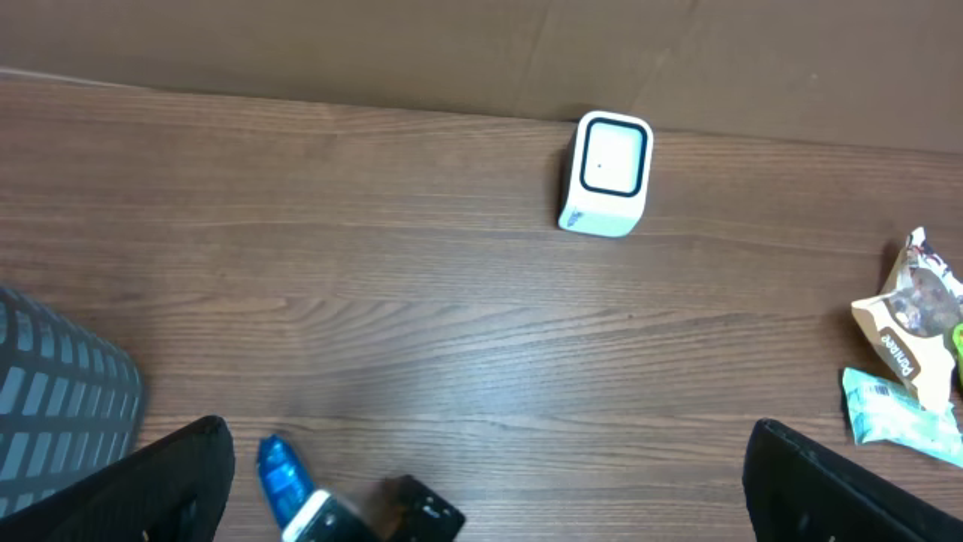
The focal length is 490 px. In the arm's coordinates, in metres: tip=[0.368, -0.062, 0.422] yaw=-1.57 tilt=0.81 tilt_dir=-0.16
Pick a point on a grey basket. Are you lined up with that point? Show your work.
Grey basket: at (71, 383)
Where the gripper would land if lowered vertically: (411, 446)
Offset right in the image ≈ -0.239 m
Offset up in the image ≈ 0.037 m
Image right, in the arm's axes = (cos(yaw), sin(yaw)) = (cos(-1.57), sin(-1.57)) = (0.001, -1.000)
Image up, in the arm's axes = (-sin(yaw), cos(yaw)) = (1.000, 0.001)
Move = offset right * image right + offset up * image up = -0.239 * (0.001, -1.000) + 0.037 * (1.000, 0.001) = (0.037, 0.239) m
New position = tip + move = (0.368, -0.062) + (0.037, 0.239) = (0.405, 0.177) m
Distance to move = sqrt(0.037^2 + 0.239^2) = 0.242 m
Lined up (within 0.02 m)? 0.242 >= 0.02, so no
